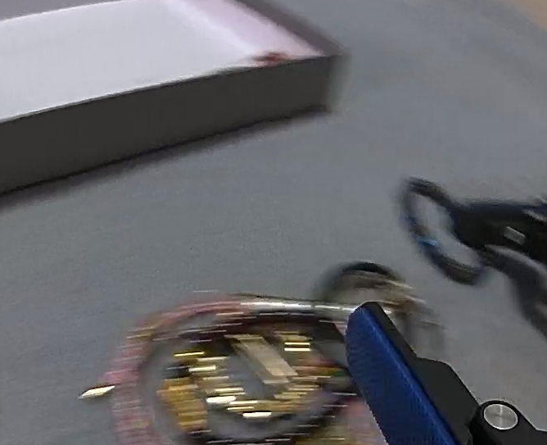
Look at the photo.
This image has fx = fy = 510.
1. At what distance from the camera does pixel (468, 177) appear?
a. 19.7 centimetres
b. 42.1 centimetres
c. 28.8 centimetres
c
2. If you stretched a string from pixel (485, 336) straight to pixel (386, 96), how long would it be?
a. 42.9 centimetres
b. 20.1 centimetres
b
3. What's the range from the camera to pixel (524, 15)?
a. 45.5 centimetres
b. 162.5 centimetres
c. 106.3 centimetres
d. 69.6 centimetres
d
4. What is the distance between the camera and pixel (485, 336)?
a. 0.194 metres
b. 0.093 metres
a
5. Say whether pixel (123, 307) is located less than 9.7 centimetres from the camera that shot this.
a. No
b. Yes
a
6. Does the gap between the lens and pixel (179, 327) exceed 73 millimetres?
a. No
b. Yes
b
